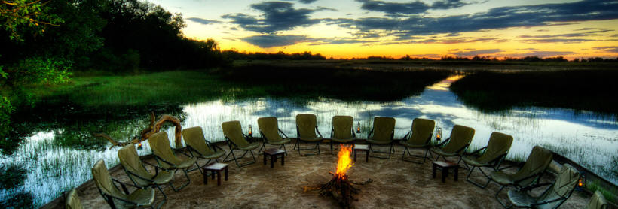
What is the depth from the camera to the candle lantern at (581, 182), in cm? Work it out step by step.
Opposite edges: (583, 173), (580, 189)
Real span across the line of sight ≈ 26.7 cm
Span in pixels = √((583 - 580)² + (189 - 173)²) = 16 px
Focal length ≈ 300 px
Depth = focal length × real span / span in pixels = 300 × 26.7 / 16 = 500.6 cm
